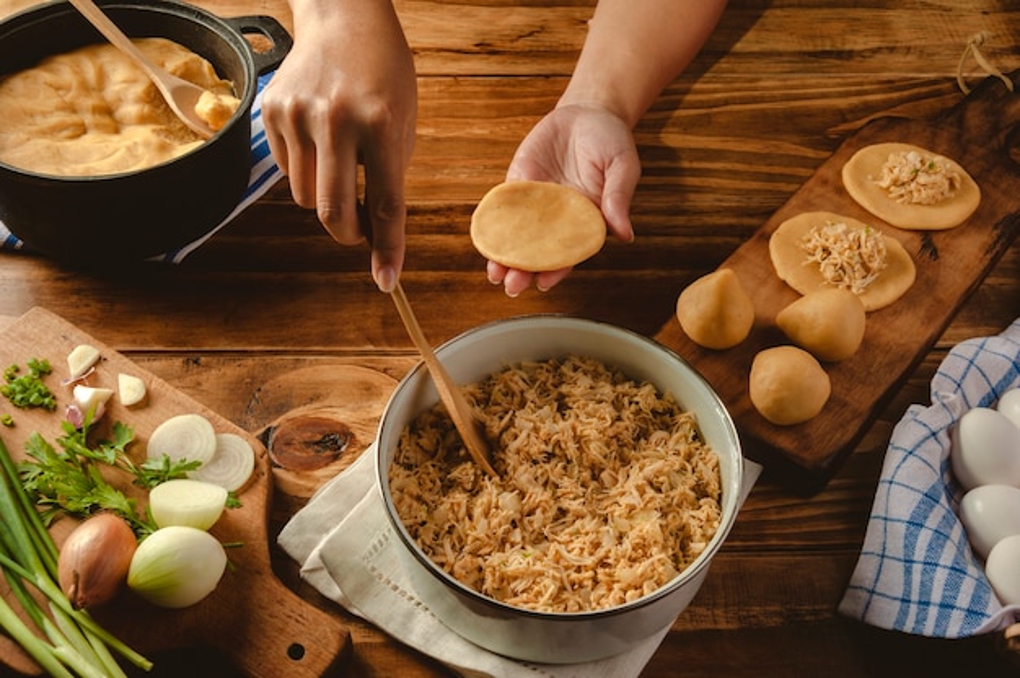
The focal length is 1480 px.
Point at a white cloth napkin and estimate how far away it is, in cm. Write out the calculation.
Position in the image: (386, 594)
Edges: (285, 525), (637, 672)
Span in the image = √((637 − 285)² + (672 − 525)²) = 381 px
Physical span ≈ 22.4 cm
Distance = focal length × physical span ÷ span in the image = 1480 × 22.4 ÷ 381 = 87.0 cm
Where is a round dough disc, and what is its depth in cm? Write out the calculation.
Position in the image: (813, 277)
Edges: (769, 240), (913, 282)
Span in the image = √((913 − 769)² + (282 − 240)²) = 150 px
Physical span ≈ 10.4 cm
Distance = focal length × physical span ÷ span in the image = 1480 × 10.4 ÷ 150 = 102.6 cm
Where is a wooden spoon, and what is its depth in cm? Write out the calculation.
Position in the image: (445, 387)
Edges: (393, 289), (492, 476)
Span in the image = √((492 − 393)² + (476 − 289)²) = 212 px
Physical span ≈ 12.3 cm
Distance = focal length × physical span ÷ span in the image = 1480 × 12.3 ÷ 212 = 85.9 cm
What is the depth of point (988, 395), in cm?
95.8
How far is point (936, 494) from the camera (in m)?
0.89
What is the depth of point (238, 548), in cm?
86.7
